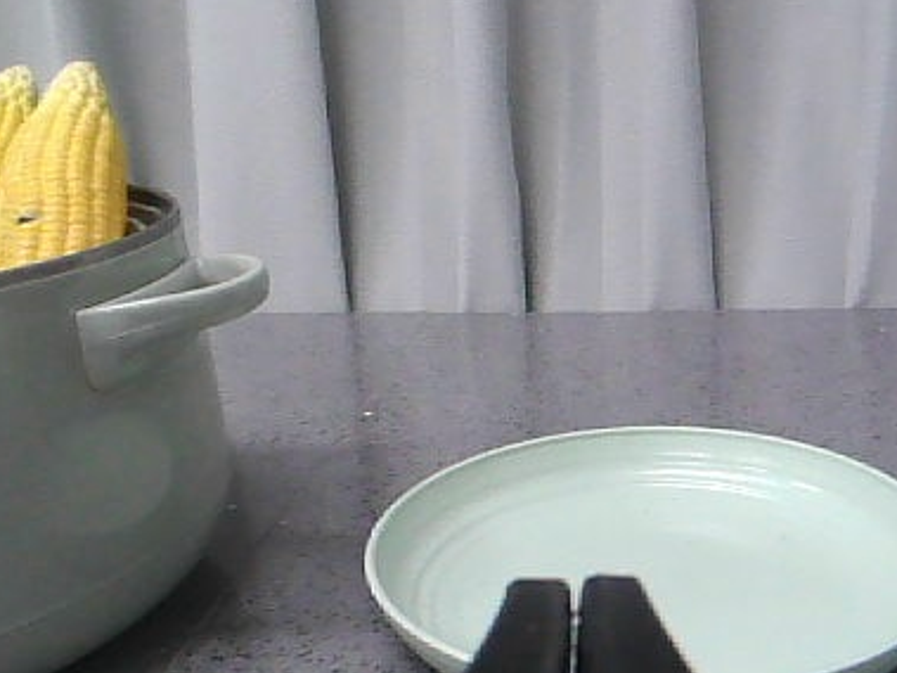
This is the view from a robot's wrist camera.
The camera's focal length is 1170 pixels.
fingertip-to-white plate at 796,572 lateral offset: 7.9 cm to the right
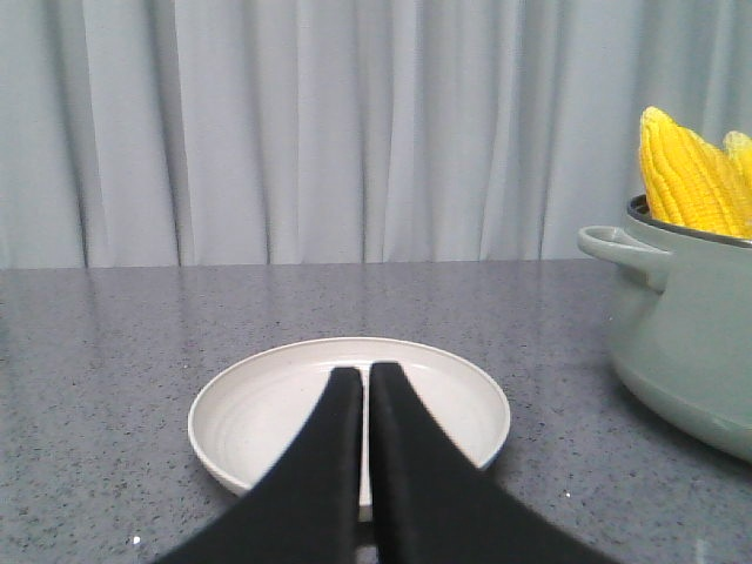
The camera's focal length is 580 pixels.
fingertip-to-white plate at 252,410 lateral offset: 7.0 cm to the left
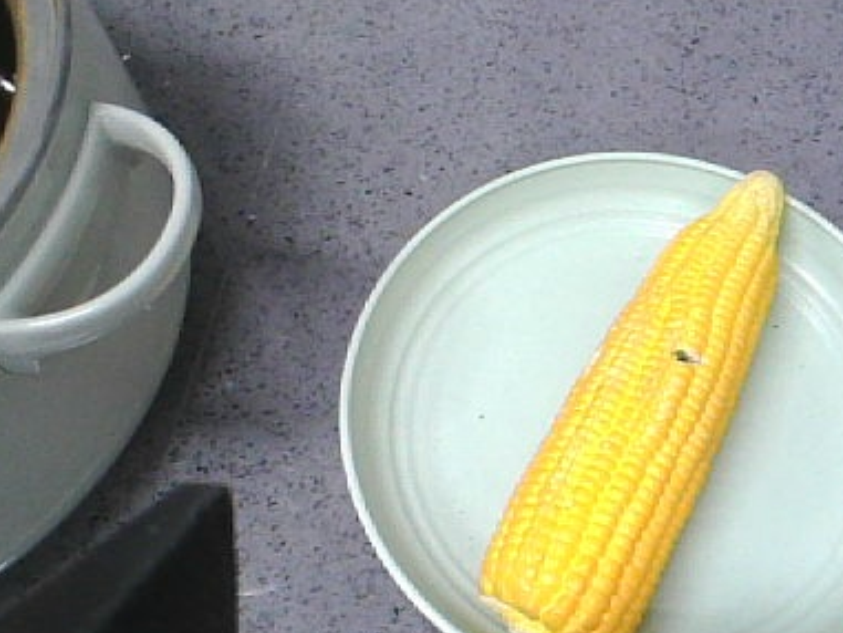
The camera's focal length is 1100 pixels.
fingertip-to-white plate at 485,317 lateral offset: 2.3 cm to the left
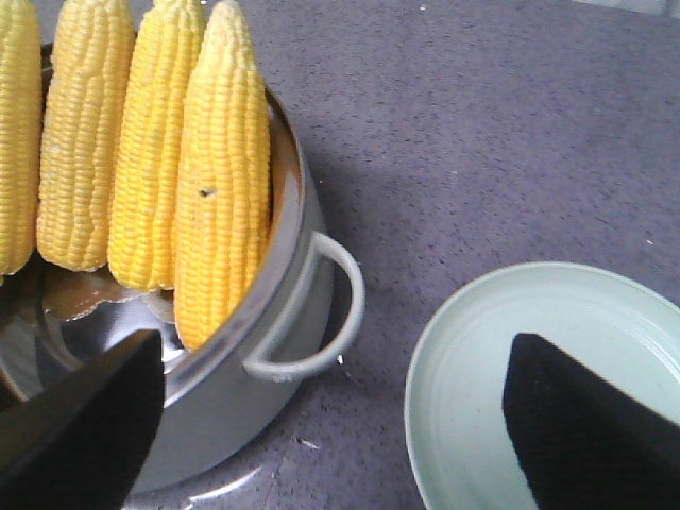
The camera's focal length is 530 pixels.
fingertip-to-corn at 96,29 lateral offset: 12.5 cm to the left
